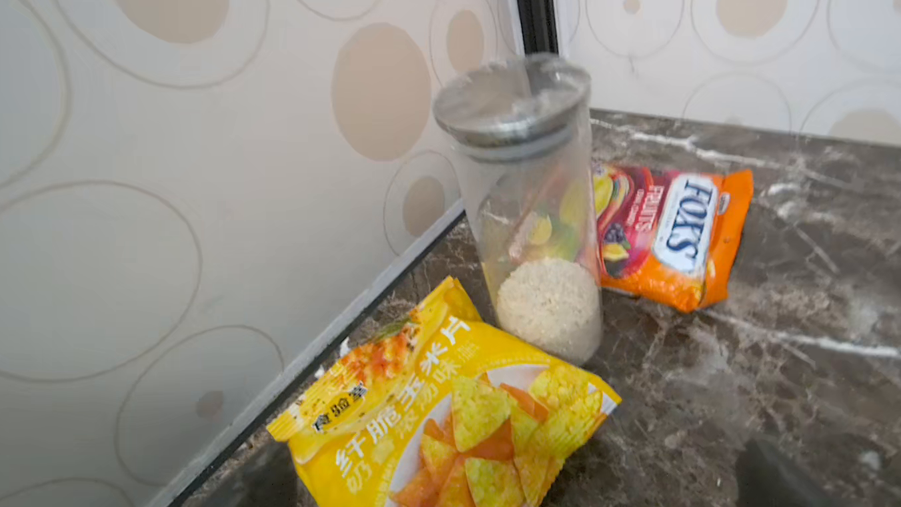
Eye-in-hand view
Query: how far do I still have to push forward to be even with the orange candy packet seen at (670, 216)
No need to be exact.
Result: About 21 centimeters.
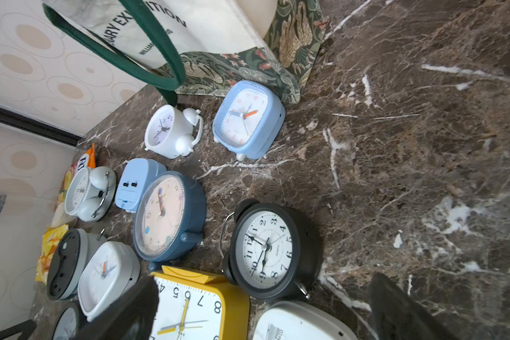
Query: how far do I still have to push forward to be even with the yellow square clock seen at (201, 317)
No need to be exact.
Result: About 8 centimeters.
